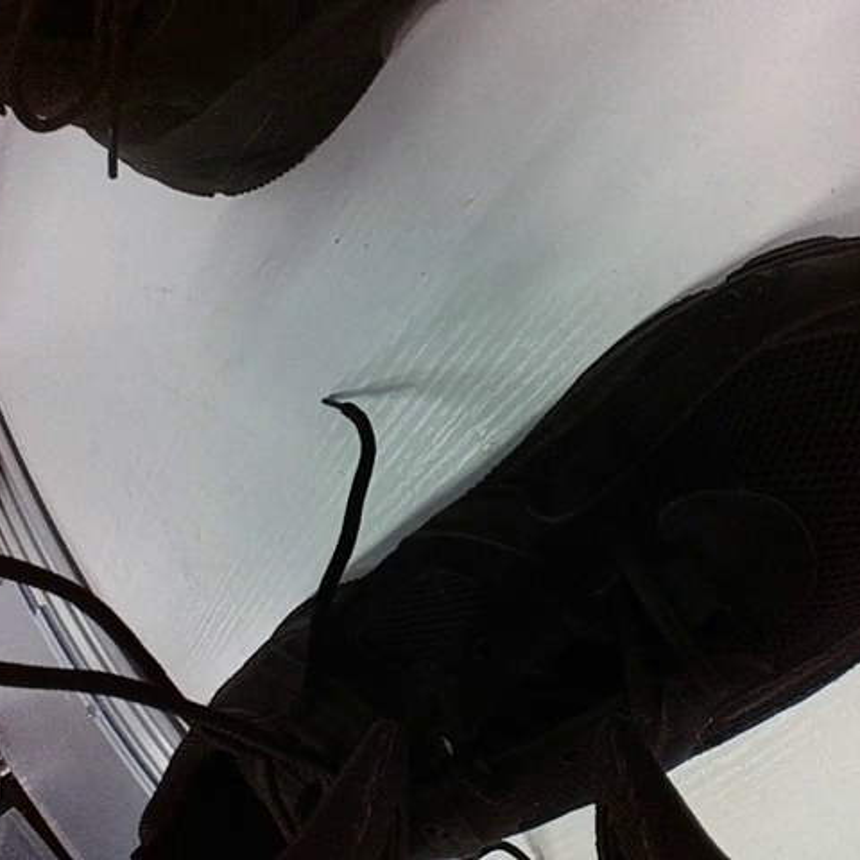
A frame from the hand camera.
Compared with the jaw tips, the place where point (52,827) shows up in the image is lower.
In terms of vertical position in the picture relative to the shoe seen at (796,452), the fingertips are further down.
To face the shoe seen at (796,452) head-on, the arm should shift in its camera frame up.
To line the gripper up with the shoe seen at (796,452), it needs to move 5 centimetres right.
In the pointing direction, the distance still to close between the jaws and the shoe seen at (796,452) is 2 centimetres.
